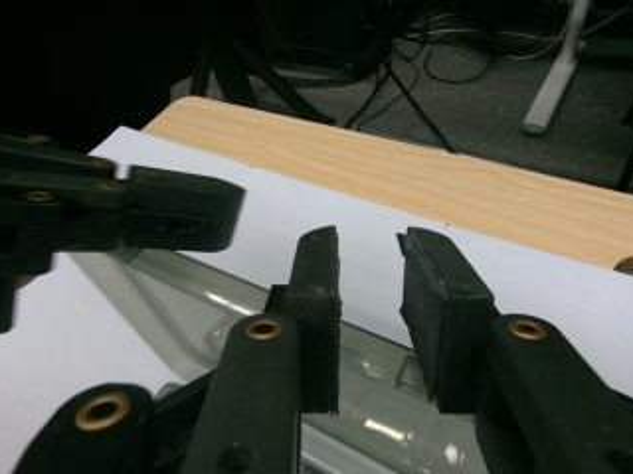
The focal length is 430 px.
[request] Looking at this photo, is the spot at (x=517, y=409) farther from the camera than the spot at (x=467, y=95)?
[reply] No
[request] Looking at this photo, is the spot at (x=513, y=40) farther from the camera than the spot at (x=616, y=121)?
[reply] Yes
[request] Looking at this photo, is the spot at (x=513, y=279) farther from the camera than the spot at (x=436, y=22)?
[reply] No
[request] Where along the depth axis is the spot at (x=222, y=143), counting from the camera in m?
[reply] 0.50 metres
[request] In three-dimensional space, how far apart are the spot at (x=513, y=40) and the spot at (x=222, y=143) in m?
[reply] 1.52 metres
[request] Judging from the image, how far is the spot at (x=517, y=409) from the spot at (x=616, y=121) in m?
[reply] 1.54 metres
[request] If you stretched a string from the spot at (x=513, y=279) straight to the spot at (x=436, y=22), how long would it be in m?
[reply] 1.78 metres
